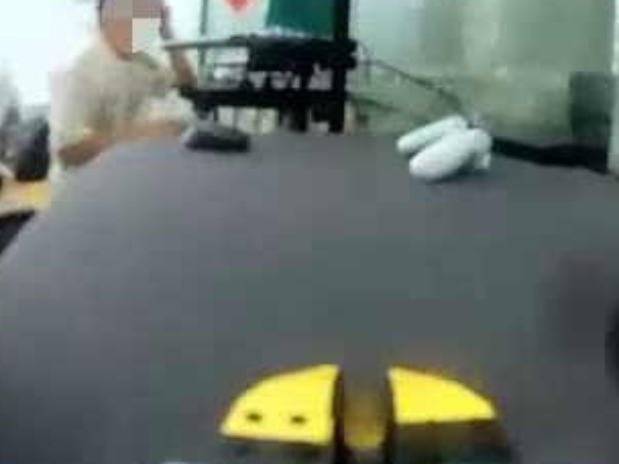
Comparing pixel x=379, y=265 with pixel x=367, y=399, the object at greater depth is pixel x=379, y=265.
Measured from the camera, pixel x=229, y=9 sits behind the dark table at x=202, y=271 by 3.41 meters.
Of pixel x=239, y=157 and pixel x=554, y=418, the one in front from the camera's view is pixel x=554, y=418.
